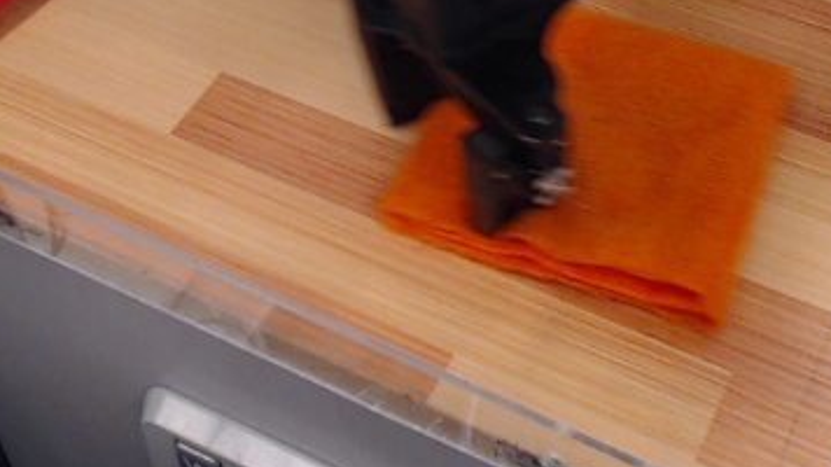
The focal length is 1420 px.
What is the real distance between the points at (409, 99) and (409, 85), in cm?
0.6
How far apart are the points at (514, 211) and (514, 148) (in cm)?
4.2
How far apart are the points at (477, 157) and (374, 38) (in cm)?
6.1
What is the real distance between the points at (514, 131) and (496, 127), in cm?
0.8
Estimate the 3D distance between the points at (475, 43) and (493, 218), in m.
0.054
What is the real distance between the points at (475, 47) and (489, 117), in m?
0.021
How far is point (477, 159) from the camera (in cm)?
39.2
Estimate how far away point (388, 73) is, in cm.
44.7
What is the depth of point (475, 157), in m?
0.393
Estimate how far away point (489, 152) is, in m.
0.384
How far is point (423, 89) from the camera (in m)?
0.461
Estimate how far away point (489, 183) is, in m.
0.392
